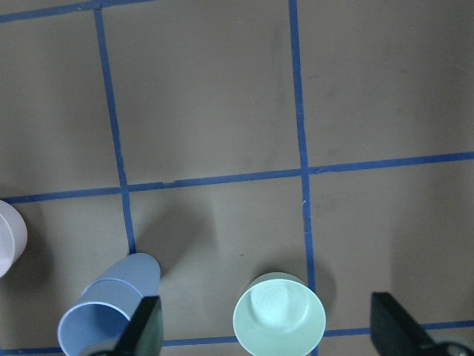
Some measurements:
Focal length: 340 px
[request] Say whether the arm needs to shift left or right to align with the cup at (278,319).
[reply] right
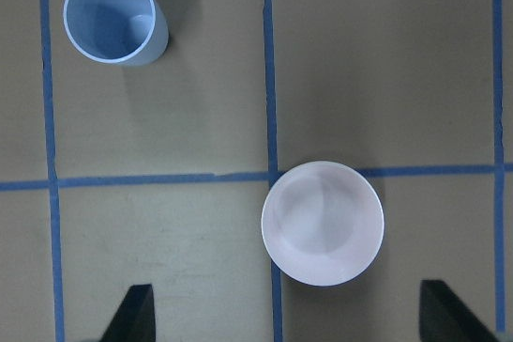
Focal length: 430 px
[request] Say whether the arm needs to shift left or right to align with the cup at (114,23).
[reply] left
